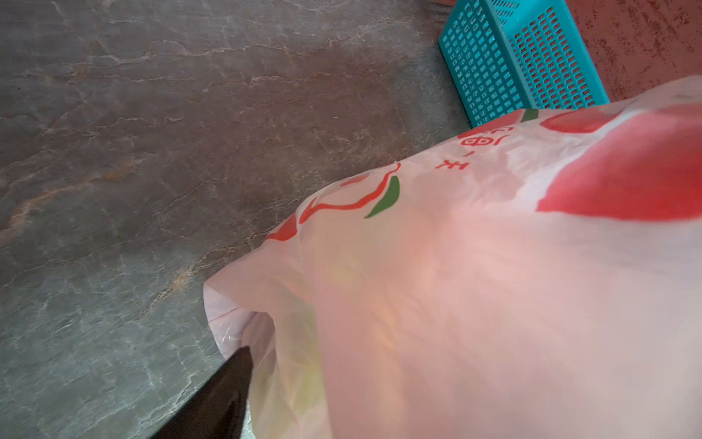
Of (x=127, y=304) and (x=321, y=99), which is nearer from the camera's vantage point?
(x=127, y=304)

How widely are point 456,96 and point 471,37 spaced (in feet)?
0.27

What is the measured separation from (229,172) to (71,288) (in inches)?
5.58

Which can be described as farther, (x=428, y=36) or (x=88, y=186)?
(x=428, y=36)

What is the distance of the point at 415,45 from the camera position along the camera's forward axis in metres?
0.41

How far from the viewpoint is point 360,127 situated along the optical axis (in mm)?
328

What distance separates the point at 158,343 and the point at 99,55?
24.3 centimetres

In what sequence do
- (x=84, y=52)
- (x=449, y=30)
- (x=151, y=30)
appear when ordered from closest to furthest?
(x=84, y=52) < (x=151, y=30) < (x=449, y=30)

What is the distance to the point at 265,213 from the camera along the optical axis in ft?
0.83

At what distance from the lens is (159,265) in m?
0.21

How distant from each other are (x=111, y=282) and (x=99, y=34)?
0.695 feet

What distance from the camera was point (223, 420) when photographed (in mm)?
70

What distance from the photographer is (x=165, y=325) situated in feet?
0.66

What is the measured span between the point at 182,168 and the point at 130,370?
0.519ft

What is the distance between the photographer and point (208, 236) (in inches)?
8.94

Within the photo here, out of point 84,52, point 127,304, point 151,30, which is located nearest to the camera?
point 127,304

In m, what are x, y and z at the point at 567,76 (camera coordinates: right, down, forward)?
(0.412, -0.248, 0.463)

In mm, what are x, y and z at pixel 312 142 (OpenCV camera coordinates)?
(-43, -83, 293)

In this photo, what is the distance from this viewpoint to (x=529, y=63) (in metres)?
0.50

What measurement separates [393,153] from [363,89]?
0.09 m

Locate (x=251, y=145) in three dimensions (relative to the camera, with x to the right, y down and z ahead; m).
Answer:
(-0.103, -0.072, 0.262)

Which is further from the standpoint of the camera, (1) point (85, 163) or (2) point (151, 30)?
(2) point (151, 30)

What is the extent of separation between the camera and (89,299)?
0.609 ft
